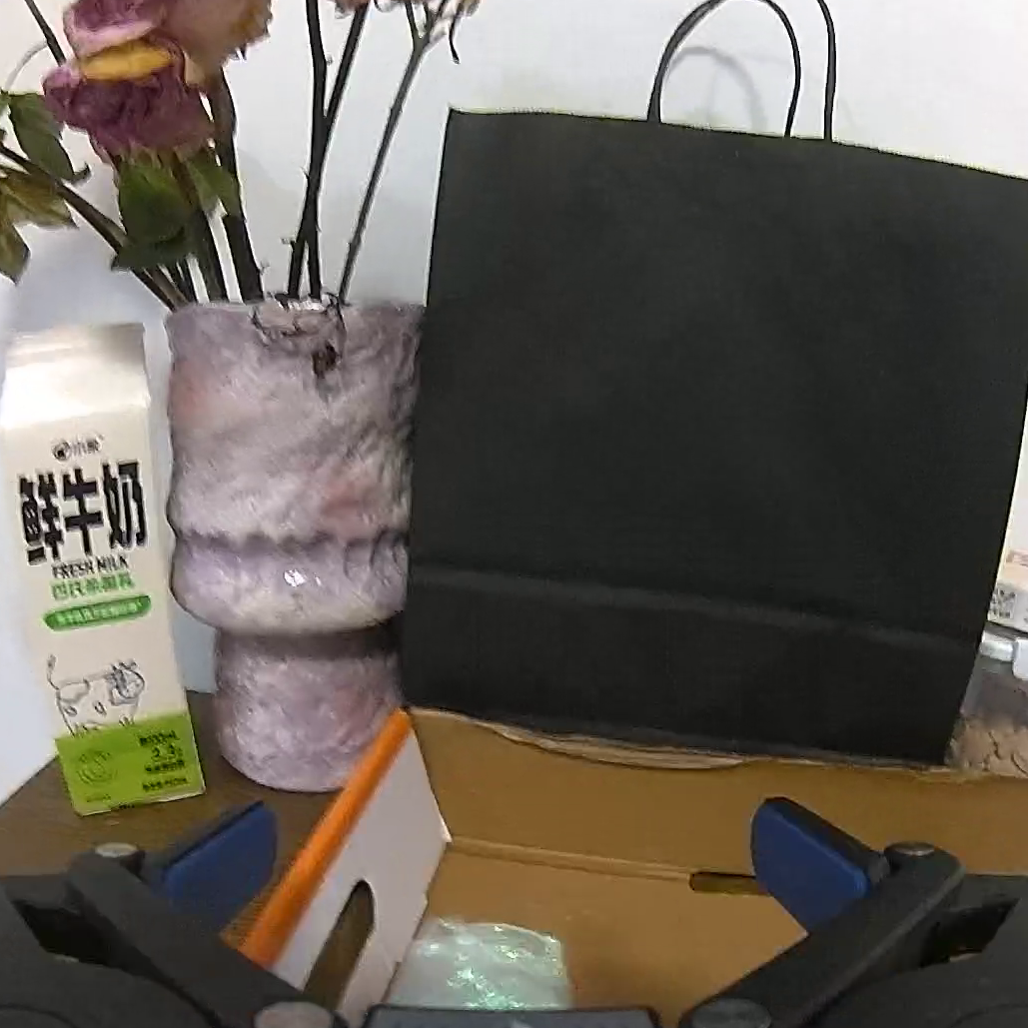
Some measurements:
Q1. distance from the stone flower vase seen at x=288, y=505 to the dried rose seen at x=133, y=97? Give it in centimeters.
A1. 17.8 centimetres.

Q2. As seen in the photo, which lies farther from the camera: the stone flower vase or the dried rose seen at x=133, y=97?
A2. The stone flower vase.

